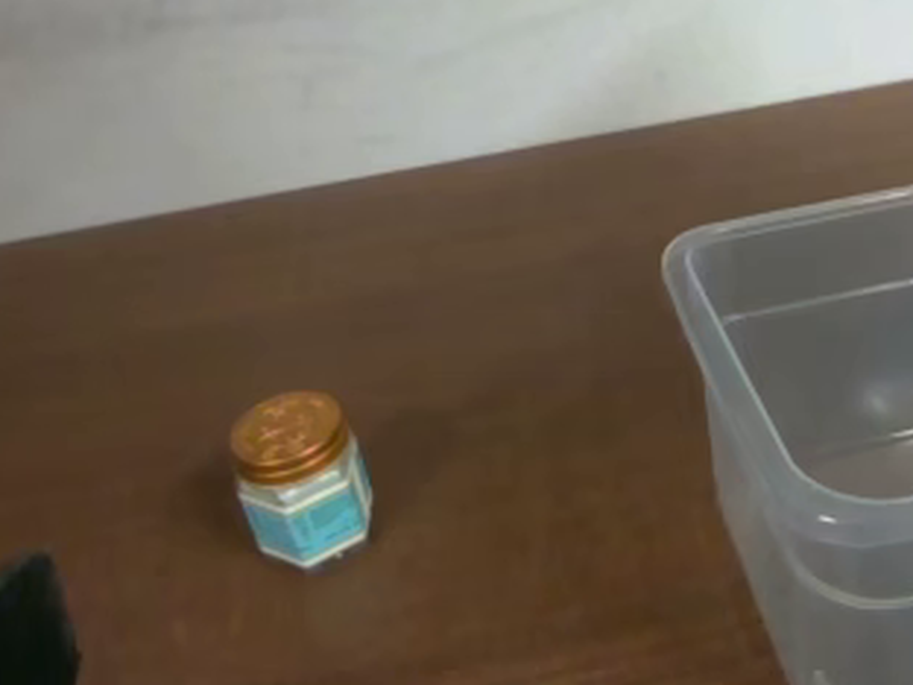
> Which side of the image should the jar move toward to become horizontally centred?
right
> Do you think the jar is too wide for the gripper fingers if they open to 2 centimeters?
yep
